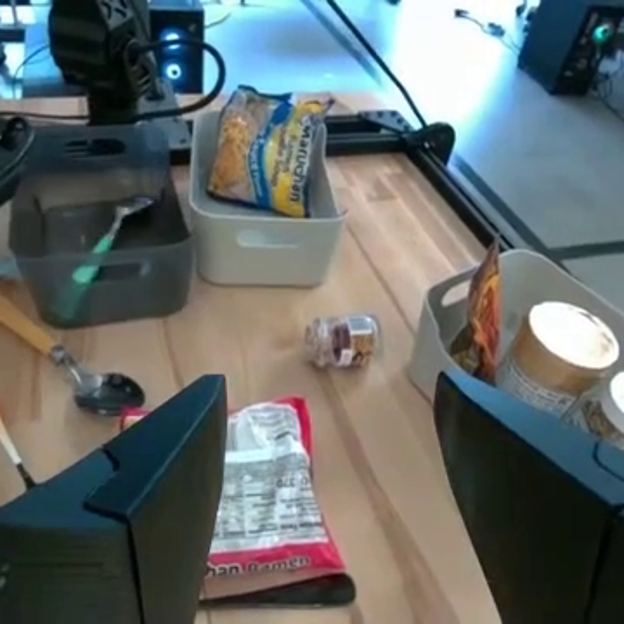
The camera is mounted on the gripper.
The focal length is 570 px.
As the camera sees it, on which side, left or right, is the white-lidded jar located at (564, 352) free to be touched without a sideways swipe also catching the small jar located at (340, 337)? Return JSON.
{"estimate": "right"}
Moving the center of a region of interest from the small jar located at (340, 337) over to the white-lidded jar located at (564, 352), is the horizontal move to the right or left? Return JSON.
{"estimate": "right"}
